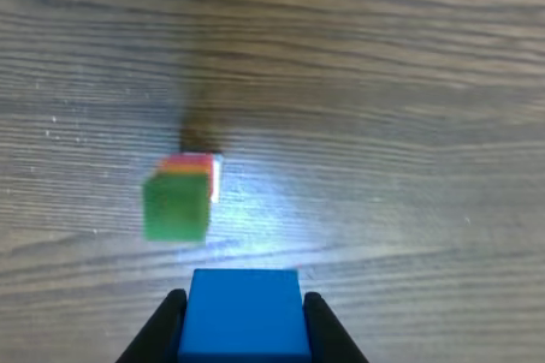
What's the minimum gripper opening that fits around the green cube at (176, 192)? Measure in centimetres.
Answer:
3.1 centimetres
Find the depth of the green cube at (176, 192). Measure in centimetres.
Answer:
18.5 centimetres
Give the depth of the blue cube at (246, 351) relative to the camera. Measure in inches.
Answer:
2.8 inches
